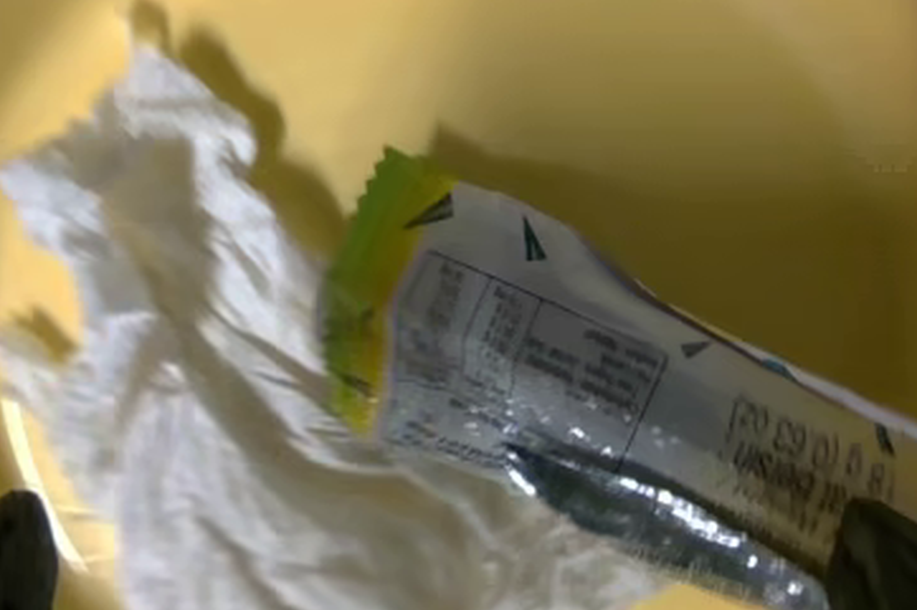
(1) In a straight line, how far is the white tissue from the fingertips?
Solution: 4.3 cm from the fingertips.
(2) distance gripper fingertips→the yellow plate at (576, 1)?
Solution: It's 8.8 cm.
